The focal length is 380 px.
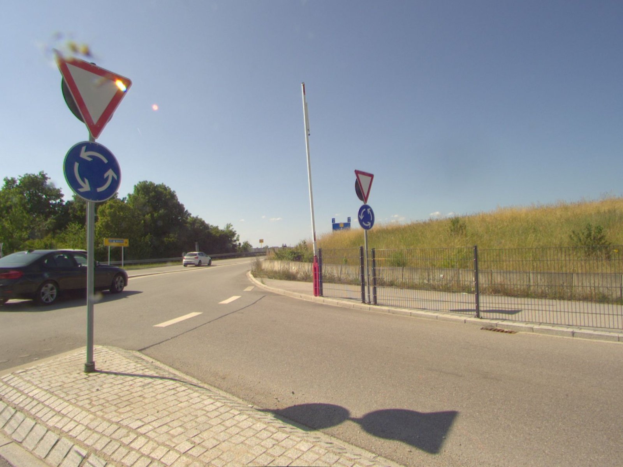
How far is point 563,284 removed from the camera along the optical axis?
35.4ft

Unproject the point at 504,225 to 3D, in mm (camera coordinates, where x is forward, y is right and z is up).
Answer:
(17720, 8575, 351)

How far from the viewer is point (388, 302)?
9.94 m

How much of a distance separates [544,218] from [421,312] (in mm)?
15592

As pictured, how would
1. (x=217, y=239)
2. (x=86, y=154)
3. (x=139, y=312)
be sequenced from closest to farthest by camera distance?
(x=86, y=154) → (x=139, y=312) → (x=217, y=239)

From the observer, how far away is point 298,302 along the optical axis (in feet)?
32.7

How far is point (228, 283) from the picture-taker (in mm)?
15682

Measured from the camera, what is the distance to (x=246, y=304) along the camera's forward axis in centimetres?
968

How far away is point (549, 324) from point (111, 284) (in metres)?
11.7

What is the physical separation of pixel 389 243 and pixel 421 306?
36.6 ft

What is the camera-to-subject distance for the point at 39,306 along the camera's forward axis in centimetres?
931

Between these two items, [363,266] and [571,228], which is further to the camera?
[571,228]

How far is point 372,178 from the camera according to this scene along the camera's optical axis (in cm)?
940

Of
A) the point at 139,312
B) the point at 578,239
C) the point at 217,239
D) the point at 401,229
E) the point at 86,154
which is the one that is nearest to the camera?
the point at 86,154

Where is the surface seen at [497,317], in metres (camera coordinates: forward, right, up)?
(7.72, 3.62, -1.59)

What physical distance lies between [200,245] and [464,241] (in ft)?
171

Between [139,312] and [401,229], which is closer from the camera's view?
[139,312]

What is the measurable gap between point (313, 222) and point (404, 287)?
4.65m

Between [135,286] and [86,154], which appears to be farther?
[135,286]

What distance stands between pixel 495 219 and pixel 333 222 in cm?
5127

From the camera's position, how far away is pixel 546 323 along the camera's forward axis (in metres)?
7.20

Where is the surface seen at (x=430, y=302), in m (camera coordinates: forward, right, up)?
(9.97, 3.03, -1.71)

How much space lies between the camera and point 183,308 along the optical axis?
29.5 ft
